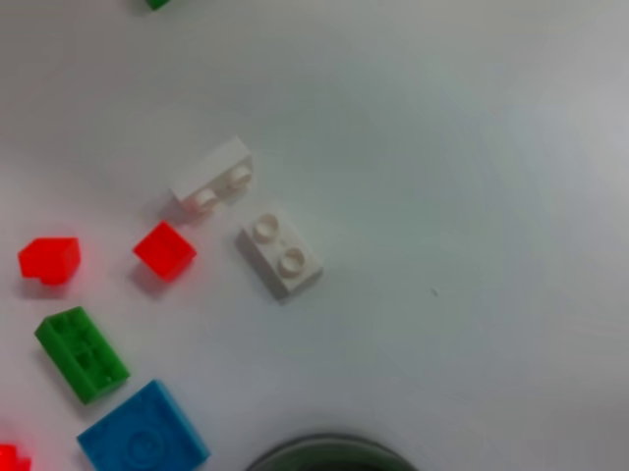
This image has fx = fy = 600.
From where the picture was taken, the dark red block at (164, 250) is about 8.5 inches away.
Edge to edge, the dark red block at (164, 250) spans 0.7 inches.
